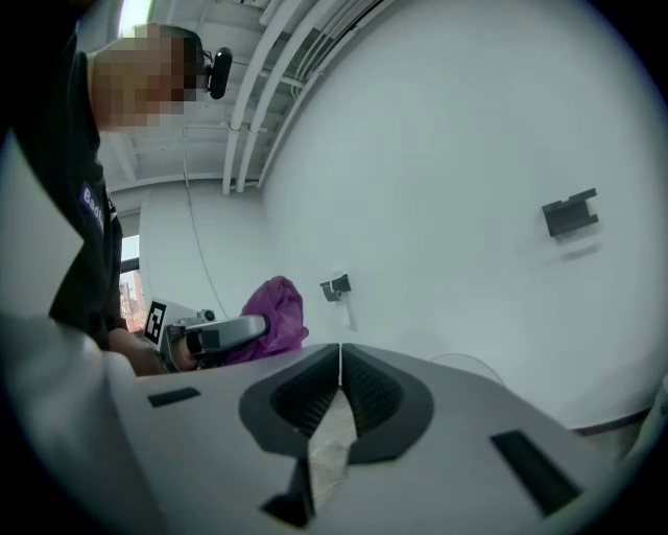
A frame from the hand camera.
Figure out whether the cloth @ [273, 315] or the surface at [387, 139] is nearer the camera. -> The cloth @ [273, 315] is nearer the lens.
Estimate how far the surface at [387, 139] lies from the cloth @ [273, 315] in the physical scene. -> roughly 82.9cm
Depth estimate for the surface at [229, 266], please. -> I'd say 154.9cm.
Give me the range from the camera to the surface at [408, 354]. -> It's 73.2cm away.
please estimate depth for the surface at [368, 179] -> The depth is 72.4cm.
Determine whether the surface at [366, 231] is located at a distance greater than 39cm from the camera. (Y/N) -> Y
